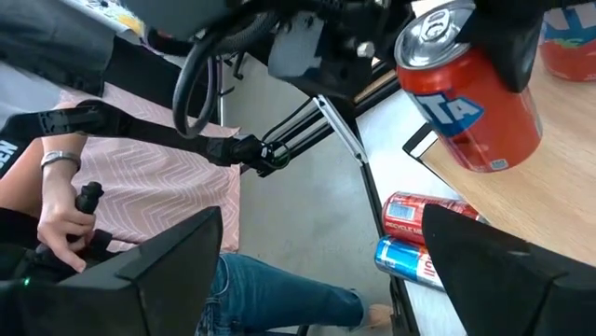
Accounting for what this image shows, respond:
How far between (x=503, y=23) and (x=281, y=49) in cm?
9.3

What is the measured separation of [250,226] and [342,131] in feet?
5.410

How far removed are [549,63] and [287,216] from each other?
1660 mm

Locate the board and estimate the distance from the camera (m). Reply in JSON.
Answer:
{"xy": [521, 205], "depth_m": 0.244}

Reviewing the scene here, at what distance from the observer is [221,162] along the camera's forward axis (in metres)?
0.670

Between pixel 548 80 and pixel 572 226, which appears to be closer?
pixel 572 226

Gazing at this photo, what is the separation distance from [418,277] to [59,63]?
2529 mm

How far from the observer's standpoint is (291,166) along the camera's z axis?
6.431 ft

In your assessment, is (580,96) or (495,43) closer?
(495,43)

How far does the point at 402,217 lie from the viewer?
400mm

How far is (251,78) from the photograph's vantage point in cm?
283.2

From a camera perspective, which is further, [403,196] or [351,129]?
[351,129]

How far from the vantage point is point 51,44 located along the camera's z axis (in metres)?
2.001

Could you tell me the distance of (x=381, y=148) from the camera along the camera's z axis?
54.0 centimetres

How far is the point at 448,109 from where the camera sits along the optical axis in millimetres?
178

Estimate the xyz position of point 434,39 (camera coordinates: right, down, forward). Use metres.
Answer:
(0.076, -0.071, 0.168)

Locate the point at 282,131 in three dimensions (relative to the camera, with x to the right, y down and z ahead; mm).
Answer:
(-37, -88, 731)

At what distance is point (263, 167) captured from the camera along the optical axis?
28.41 inches
